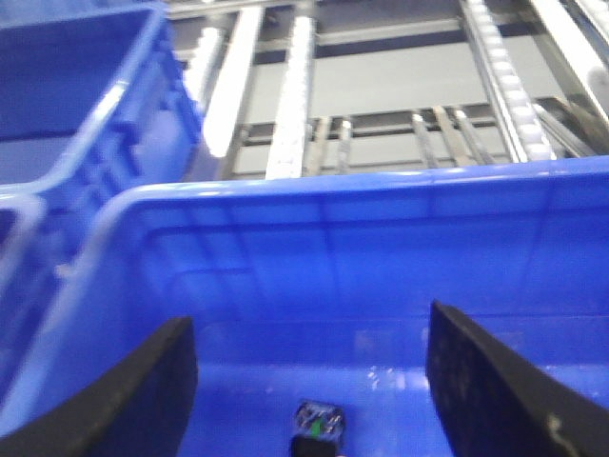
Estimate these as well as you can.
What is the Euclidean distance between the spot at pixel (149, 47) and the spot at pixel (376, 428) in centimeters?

42.1 cm

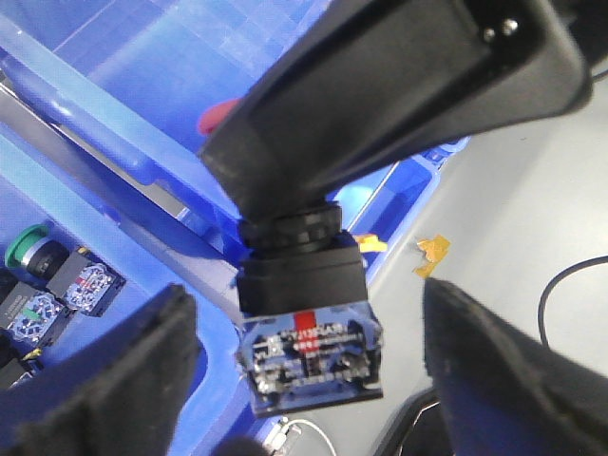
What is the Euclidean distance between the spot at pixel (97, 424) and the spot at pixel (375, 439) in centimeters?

104.0 cm

